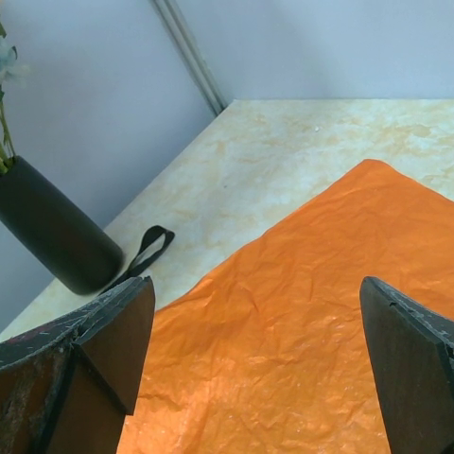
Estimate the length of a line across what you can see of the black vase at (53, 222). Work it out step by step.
Actual span: about 8.6 cm
Endpoints: (28, 249), (72, 203)
Apparent span = sqrt((72 - 28)^2 + (249 - 203)^2) = 64 px
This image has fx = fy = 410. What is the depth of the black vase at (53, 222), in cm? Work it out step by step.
Depth = focal length * actual span / apparent span = 410 * 8.6 / 64 = 55.1 cm
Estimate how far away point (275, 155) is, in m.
0.698
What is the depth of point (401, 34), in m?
0.591
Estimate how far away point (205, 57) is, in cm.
87.7
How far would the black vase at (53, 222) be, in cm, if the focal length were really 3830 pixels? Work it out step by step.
Depth = focal length * actual span / apparent span = 3830 * 8.6 / 64 = 514.7 cm
